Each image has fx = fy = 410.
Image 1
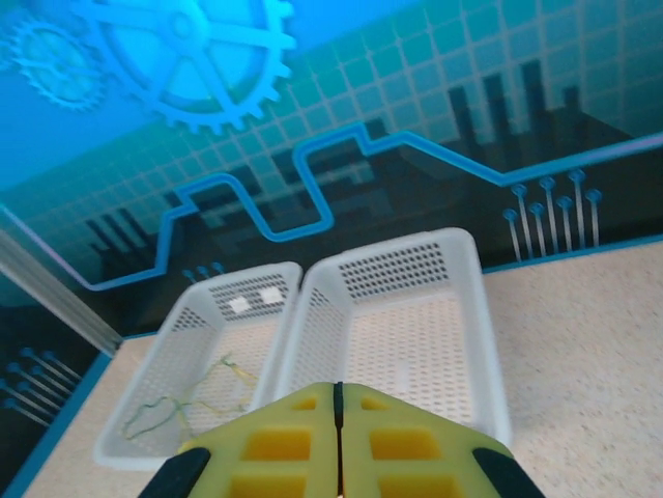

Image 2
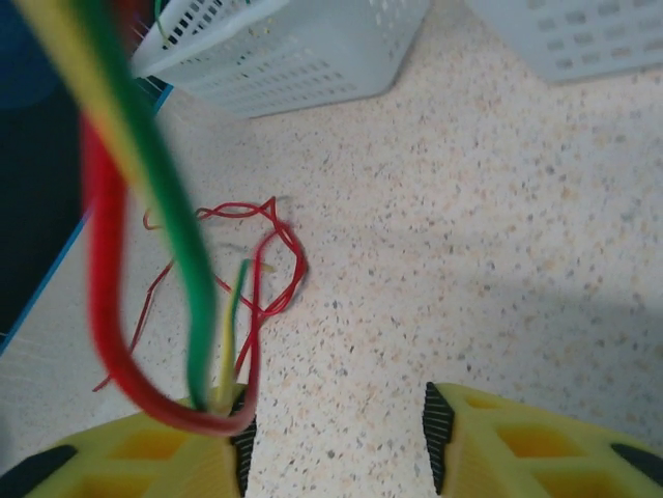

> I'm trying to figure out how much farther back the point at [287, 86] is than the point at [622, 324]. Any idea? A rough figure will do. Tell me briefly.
It's 0.17 m deeper.
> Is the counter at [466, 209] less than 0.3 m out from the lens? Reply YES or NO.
YES
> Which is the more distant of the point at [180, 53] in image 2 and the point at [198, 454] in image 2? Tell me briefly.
Probably the point at [180, 53] in image 2.
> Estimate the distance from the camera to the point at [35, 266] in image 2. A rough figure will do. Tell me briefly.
Looks like 0.62 m.
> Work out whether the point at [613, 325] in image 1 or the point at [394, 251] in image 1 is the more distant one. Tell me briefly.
That's the point at [394, 251] in image 1.
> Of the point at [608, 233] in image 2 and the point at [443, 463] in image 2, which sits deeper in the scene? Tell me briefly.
Probably the point at [608, 233] in image 2.
